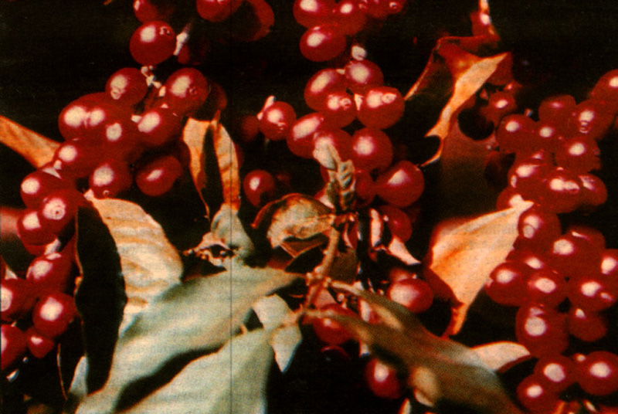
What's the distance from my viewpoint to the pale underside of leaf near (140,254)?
The depth is 13.9 cm.

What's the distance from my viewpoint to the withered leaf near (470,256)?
The depth is 14.5 cm.

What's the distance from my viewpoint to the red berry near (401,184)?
The depth is 14.0 cm.

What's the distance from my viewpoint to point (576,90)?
The depth is 15.2 cm.

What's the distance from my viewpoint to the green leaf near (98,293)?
The depth is 13.5 cm.

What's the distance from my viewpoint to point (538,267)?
The depth is 14.0 cm.

